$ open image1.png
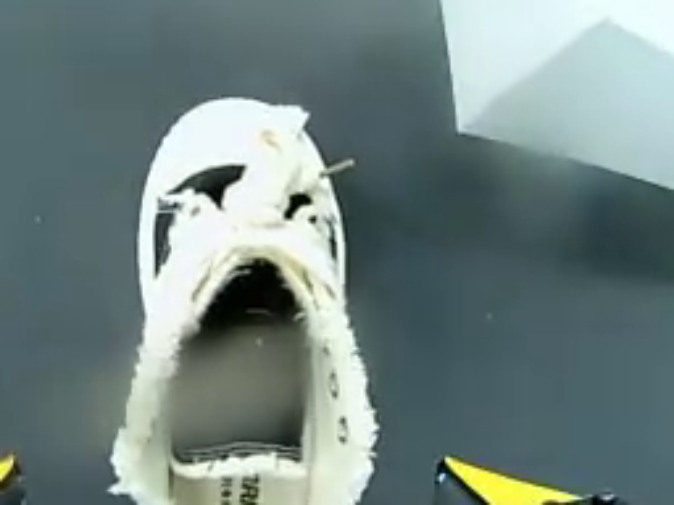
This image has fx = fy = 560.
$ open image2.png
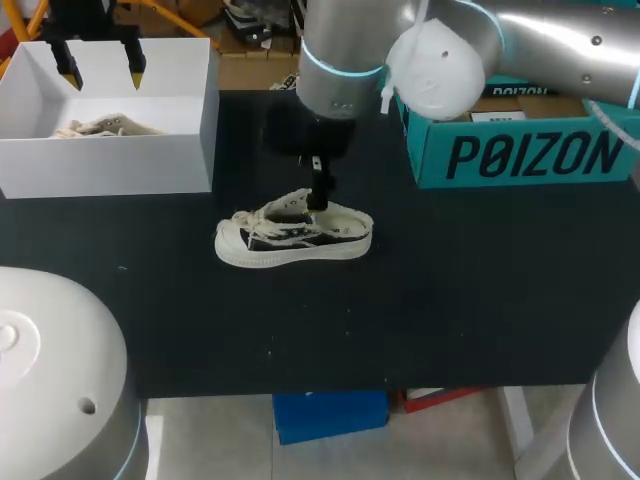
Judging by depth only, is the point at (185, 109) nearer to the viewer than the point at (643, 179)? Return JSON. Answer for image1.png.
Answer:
{"value": true}
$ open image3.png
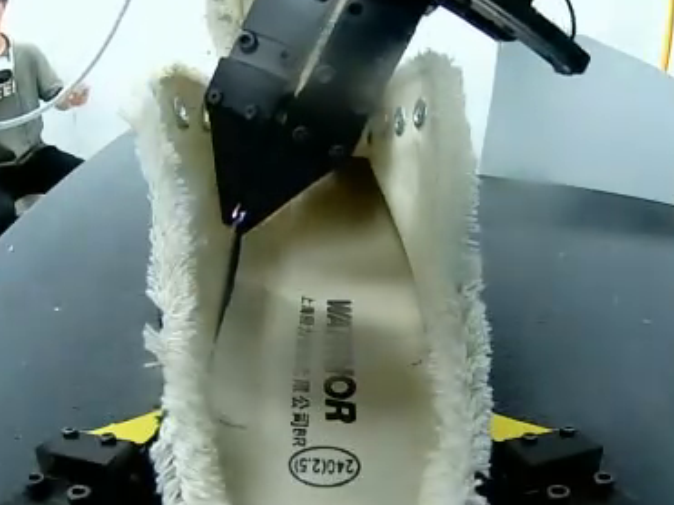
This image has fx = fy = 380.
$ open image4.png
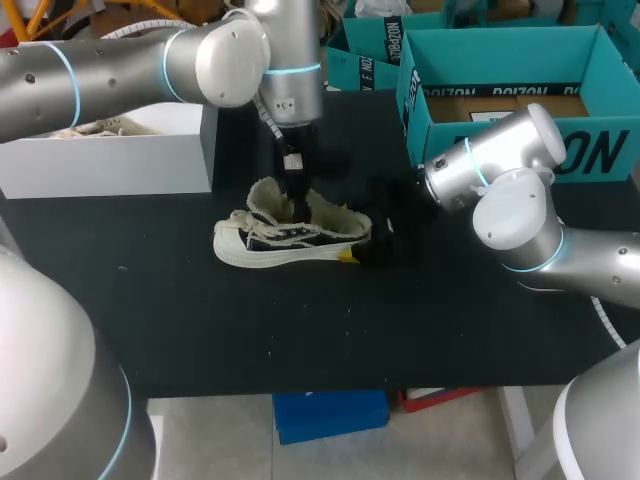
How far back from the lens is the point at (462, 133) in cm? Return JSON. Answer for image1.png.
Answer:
{"value_cm": 34.1}
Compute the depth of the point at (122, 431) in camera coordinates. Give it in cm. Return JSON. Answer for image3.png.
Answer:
{"value_cm": 7.6}
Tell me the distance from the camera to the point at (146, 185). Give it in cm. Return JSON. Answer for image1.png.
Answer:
{"value_cm": 26.9}
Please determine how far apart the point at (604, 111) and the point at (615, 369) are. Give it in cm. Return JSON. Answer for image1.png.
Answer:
{"value_cm": 17.5}
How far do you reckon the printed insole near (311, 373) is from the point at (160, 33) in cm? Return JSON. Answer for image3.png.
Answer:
{"value_cm": 158.5}
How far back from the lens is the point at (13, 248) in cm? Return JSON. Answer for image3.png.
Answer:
{"value_cm": 19.6}
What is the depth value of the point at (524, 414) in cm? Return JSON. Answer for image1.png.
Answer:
{"value_cm": 31.9}
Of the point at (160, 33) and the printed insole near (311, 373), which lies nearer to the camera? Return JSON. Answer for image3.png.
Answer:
{"value": "printed insole near (311, 373)"}
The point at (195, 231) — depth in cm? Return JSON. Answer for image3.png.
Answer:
{"value_cm": 8.9}
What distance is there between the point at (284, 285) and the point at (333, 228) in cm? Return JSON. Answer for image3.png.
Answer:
{"value_cm": 3.3}
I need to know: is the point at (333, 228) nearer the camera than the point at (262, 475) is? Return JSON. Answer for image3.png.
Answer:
{"value": false}
